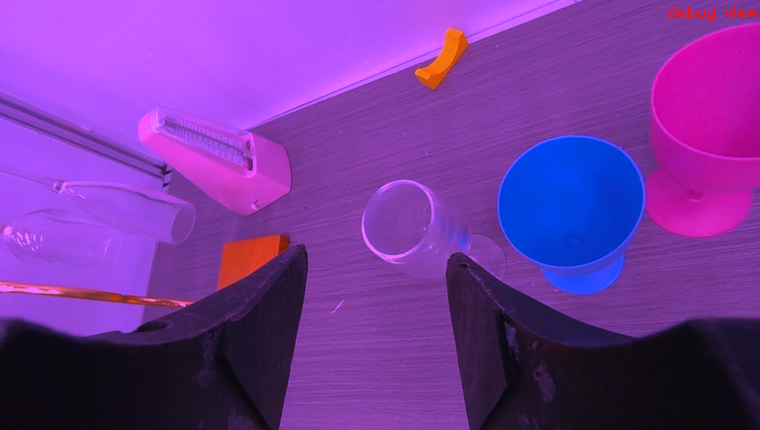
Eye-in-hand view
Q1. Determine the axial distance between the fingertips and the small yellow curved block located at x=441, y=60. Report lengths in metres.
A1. 0.399 m

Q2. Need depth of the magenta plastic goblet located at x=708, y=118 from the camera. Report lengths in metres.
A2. 0.268 m

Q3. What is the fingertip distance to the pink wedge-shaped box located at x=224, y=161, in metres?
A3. 0.442 m

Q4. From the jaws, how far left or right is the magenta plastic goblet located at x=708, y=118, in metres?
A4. right: 0.231 m

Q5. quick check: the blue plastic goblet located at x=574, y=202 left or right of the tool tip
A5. right

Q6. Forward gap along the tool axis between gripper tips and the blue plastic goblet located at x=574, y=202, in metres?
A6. 0.119 m

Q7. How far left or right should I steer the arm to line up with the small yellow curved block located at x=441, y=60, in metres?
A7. right: 0.080 m

